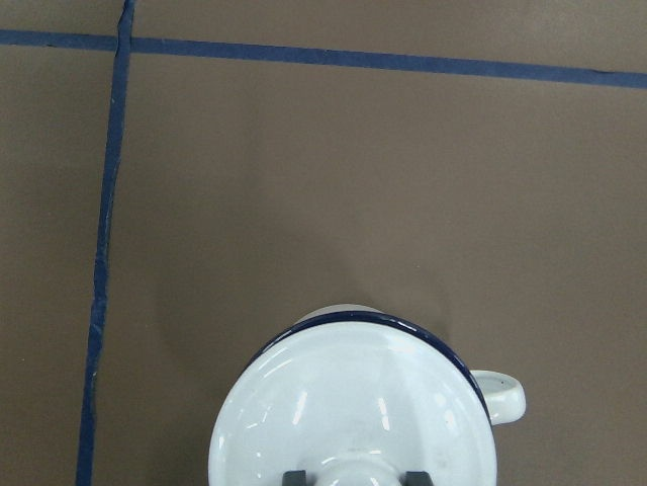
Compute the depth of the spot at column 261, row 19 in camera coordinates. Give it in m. It's 0.297 metres away.
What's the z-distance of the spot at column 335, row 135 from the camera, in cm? The spot at column 335, row 135 sits about 29.4 centimetres away.
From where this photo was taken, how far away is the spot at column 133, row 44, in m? It's 0.297 metres away.
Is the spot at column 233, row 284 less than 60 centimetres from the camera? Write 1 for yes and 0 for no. 1
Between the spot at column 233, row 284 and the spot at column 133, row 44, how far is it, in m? About 0.164 metres.
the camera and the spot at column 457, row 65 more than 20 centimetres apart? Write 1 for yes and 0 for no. 1
